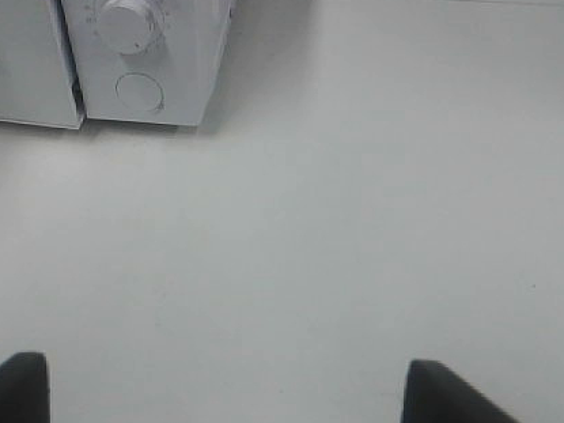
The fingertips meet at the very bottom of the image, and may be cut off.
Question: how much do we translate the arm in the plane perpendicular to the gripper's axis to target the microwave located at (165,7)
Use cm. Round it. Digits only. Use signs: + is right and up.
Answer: -4, +5

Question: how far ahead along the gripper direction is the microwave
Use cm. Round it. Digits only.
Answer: 36

